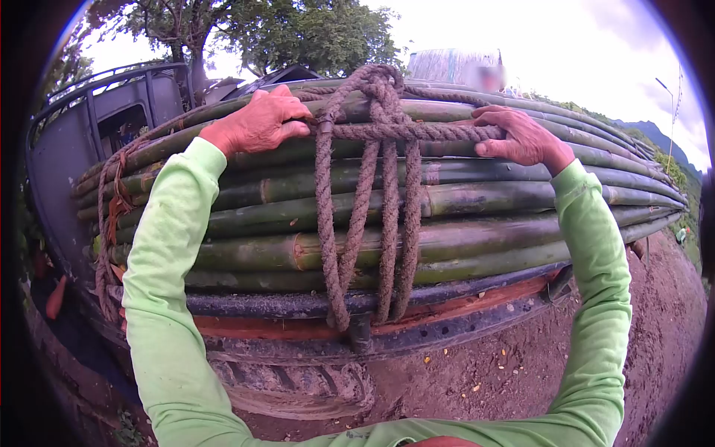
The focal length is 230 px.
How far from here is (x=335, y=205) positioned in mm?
303

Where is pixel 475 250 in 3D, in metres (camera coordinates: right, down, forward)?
(0.162, 0.038, 0.306)

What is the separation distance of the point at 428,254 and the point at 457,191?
0.10 meters

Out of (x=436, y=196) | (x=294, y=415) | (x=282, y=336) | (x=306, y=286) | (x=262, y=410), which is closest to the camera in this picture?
(x=436, y=196)

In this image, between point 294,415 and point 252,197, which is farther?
point 294,415

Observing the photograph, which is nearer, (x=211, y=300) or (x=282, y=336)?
(x=211, y=300)

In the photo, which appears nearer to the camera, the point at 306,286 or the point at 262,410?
the point at 306,286

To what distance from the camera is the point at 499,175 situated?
0.32m

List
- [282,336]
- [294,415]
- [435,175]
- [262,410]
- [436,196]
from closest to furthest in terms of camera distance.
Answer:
1. [436,196]
2. [435,175]
3. [282,336]
4. [262,410]
5. [294,415]

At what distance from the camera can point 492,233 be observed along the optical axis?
0.30m

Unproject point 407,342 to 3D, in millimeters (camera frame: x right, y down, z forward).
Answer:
(111, 303, 527)

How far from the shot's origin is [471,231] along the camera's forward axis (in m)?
0.30

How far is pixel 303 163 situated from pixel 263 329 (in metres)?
0.43

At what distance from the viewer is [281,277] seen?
0.35 meters

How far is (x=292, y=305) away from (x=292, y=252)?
105mm

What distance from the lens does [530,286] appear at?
0.55 metres

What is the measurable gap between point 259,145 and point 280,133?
0.03 meters

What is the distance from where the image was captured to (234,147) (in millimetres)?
227

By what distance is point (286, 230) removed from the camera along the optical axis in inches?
12.41

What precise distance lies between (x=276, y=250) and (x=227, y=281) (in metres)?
0.15

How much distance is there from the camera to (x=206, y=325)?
1.564ft

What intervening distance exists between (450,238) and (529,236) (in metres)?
0.15

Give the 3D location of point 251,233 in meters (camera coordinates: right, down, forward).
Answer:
(-0.171, 0.015, 0.320)
